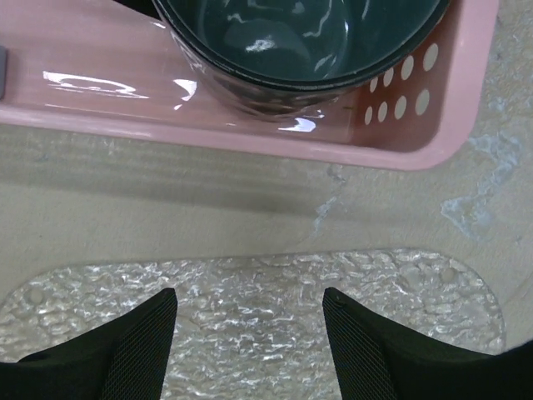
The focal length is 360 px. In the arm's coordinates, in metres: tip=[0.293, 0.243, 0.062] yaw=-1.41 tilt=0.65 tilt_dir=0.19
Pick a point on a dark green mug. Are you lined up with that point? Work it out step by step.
Dark green mug: pixel (279, 53)
Going straight down, the gripper lands at: (252, 261)
Gap right in the picture: about 0.014 m
Gap up in the picture: about 0.108 m
Picture right, in the arm's axes = (cos(yaw), sin(yaw)) = (cos(-1.41), sin(-1.41)) = (0.160, -0.987)
Picture up, in the arm's axes = (-sin(yaw), cos(yaw)) = (0.987, 0.160)
Move = gap right * picture right + gap up * picture up = 0.014 * (0.160, -0.987) + 0.108 * (0.987, 0.160) = (0.109, 0.003) m
New position = tip + move = (0.293, 0.243) + (0.109, 0.003) = (0.402, 0.246) m
Distance to move = sqrt(0.109^2 + 0.003^2) = 0.109 m
Lined up (within 0.02 m)? 0.109 >= 0.02, so no
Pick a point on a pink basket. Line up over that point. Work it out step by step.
Pink basket: pixel (100, 78)
Going straight down, the gripper lands at: (252, 261)
Gap right in the picture: about -0.078 m
Gap up in the picture: about 0.097 m
Picture right, in the arm's axes = (cos(yaw), sin(yaw)) = (cos(-1.41), sin(-1.41)) = (0.160, -0.987)
Picture up, in the arm's axes = (-sin(yaw), cos(yaw)) = (0.987, 0.160)
Move = gap right * picture right + gap up * picture up = -0.078 * (0.160, -0.987) + 0.097 * (0.987, 0.160) = (0.083, 0.093) m
New position = tip + move = (0.293, 0.243) + (0.083, 0.093) = (0.376, 0.336) m
Distance to move = sqrt(0.083^2 + 0.093^2) = 0.125 m
Lined up already (within 0.02 m)? 0.125 >= 0.02, so no
